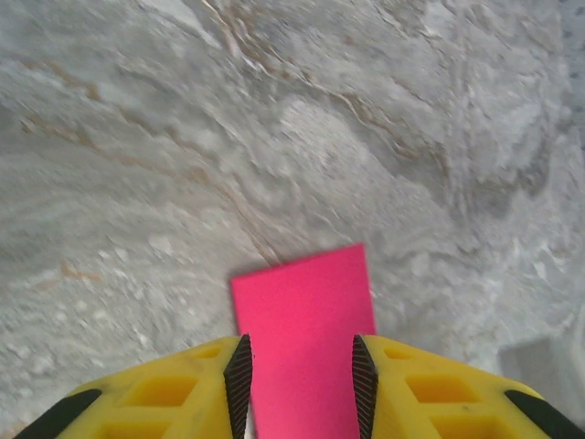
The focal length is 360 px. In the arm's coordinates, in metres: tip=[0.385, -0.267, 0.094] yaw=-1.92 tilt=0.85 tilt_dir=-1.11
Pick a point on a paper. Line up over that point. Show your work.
Paper: pixel (306, 311)
Where the gripper would land: (189, 319)
Offset right in the picture ≈ 0.065 m
Offset up in the picture ≈ -0.001 m
Picture right, in the arm's axes = (cos(yaw), sin(yaw)) = (cos(-1.92), sin(-1.92)) = (-0.342, -0.940)
Picture up, in the arm's axes = (-sin(yaw), cos(yaw)) = (0.940, -0.342)
Move = offset right × picture right + offset up × picture up = 0.065 × (-0.342, -0.940) + (-0.001) × (0.940, -0.342) = (-0.023, -0.061) m
Target = tip + move = (0.385, -0.267) + (-0.023, -0.061) = (0.362, -0.328) m
Length of the move = √((-0.023)² + (-0.061)²) = 0.065 m
Lined up before moving (within 0.02 m)? 0.065 ≥ 0.02, so no
